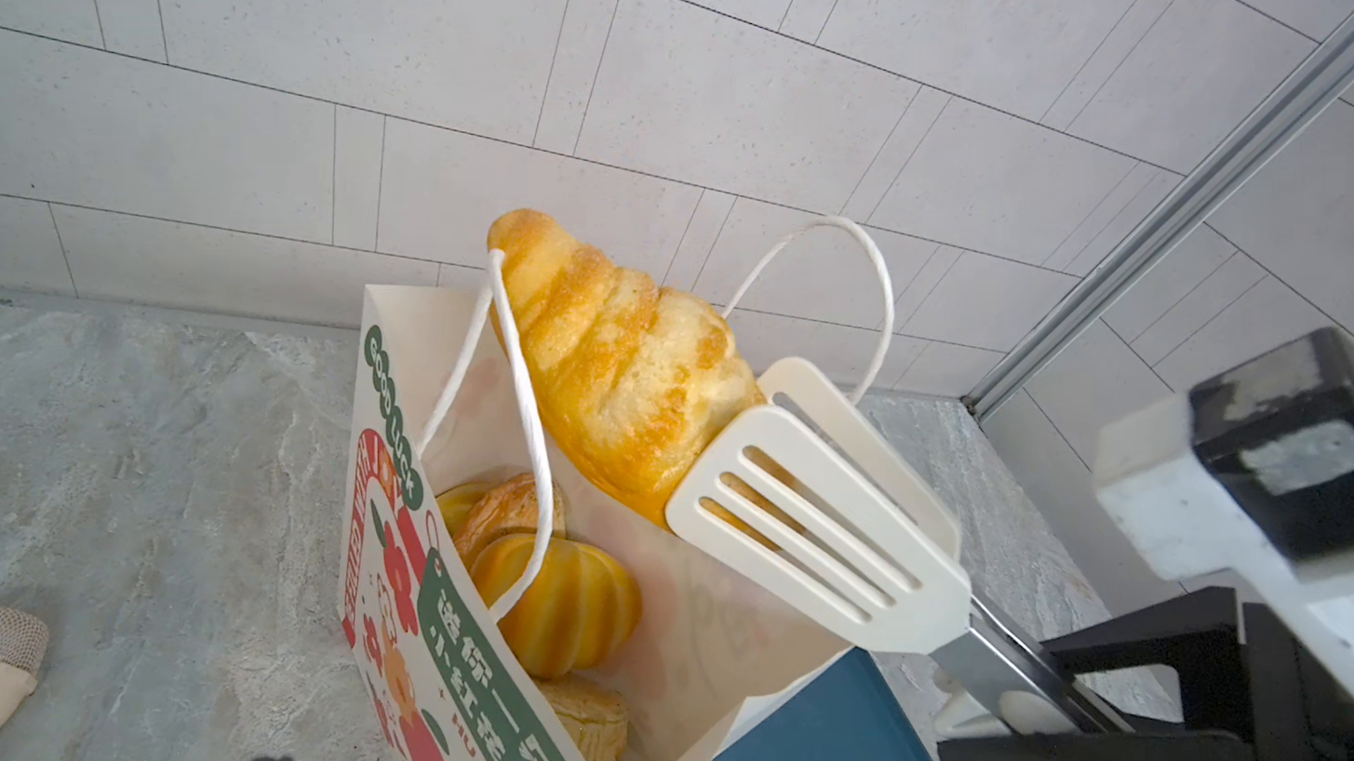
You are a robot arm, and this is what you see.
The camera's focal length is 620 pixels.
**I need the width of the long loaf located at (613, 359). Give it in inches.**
Just about 1.8 inches.

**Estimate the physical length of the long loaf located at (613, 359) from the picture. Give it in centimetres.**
7.1 centimetres end to end.

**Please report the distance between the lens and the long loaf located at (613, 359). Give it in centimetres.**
I'd say 15.8 centimetres.

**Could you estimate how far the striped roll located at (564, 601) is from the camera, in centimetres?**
It's 31.1 centimetres away.

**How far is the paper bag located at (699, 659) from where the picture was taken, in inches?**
The depth is 12.1 inches.

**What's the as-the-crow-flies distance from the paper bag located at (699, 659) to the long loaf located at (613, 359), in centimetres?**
Close to 19.8 centimetres.

